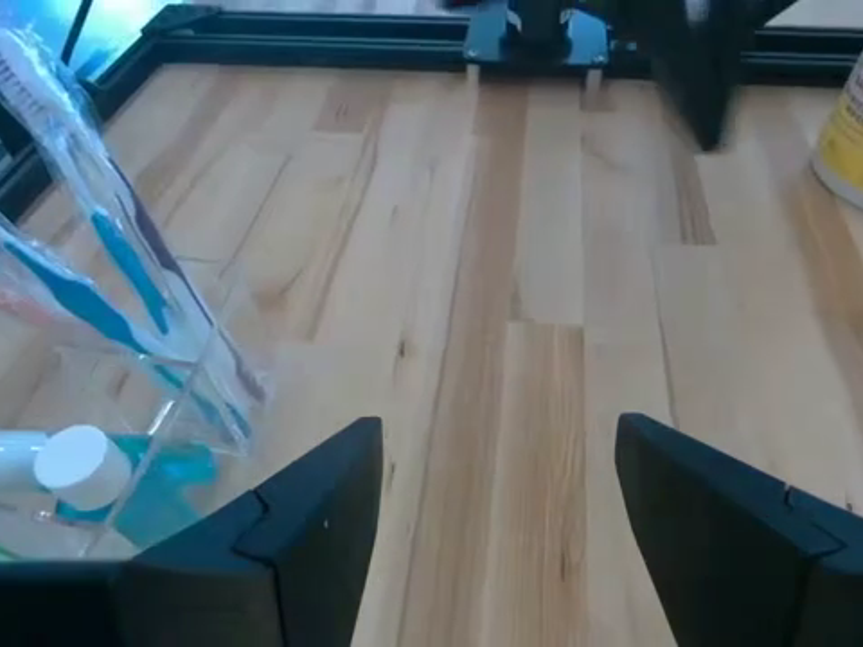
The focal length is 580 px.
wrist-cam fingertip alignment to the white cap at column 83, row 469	13.5 cm left / 5.5 cm down
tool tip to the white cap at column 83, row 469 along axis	6.9 cm
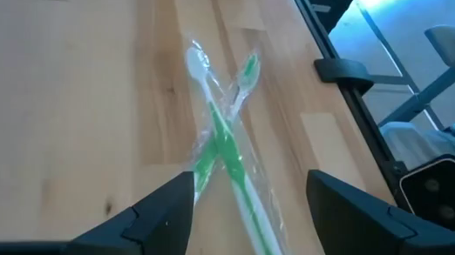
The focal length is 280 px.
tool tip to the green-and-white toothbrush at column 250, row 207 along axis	5.0 cm
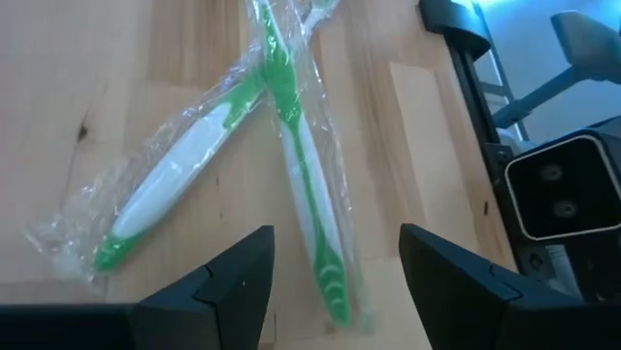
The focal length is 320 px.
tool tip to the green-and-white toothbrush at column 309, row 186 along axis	2.1 cm
